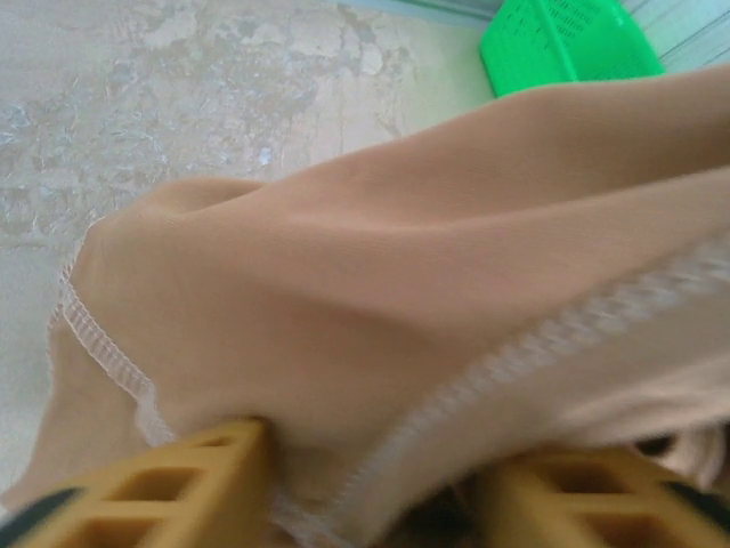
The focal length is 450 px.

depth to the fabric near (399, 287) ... 0.074 m
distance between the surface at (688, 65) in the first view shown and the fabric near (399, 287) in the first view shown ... 0.680 m
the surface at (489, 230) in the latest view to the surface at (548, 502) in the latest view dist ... 0.039 m
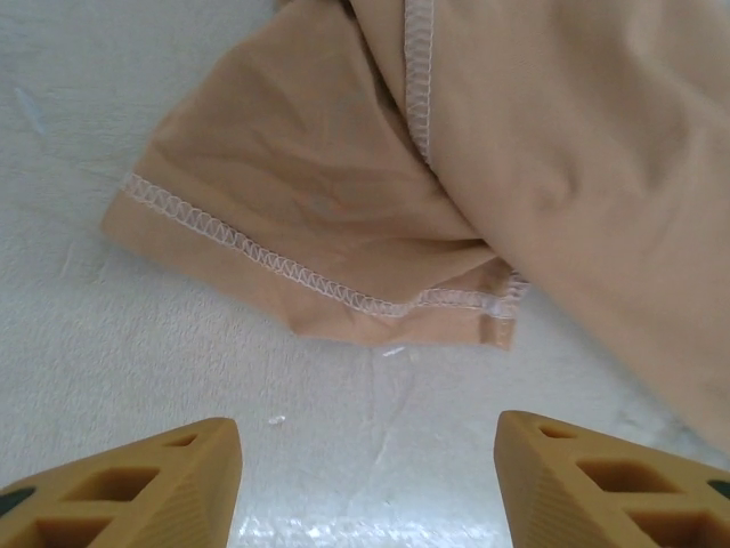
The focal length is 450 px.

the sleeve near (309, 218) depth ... 0.133 m
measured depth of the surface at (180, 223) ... 0.126 m
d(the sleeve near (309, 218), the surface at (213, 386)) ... 0.061 m
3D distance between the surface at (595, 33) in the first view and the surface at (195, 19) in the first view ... 0.525 m
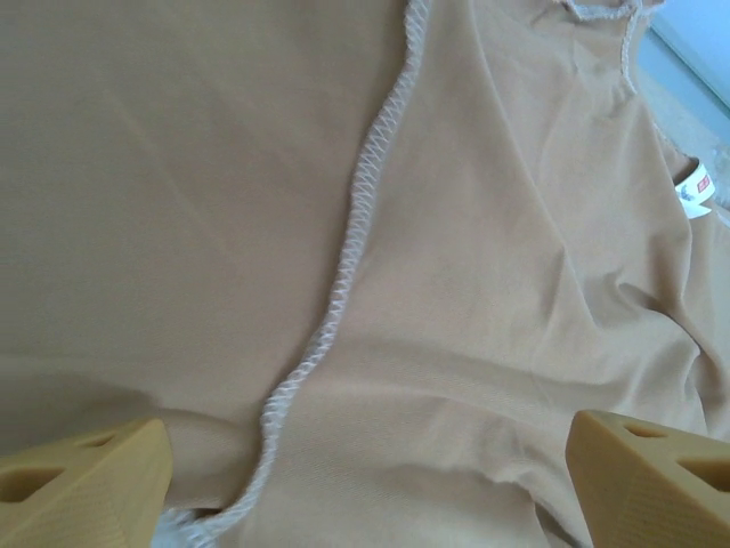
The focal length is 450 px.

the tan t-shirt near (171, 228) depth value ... 0.100 m
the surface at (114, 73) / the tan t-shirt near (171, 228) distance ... 0.034 m
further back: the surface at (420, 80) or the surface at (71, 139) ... The surface at (420, 80)
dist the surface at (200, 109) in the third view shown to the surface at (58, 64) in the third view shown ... 0.028 m
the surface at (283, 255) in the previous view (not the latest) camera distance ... 0.135 m
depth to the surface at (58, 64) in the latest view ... 0.088 m
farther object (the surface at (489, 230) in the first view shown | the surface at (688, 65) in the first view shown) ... The surface at (688, 65) in the first view shown
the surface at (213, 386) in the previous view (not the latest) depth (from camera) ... 0.140 m
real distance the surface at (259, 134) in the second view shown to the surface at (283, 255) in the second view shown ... 0.035 m
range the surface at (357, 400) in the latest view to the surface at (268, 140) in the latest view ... 0.075 m
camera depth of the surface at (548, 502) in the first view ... 0.058 m
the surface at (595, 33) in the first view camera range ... 0.584 m
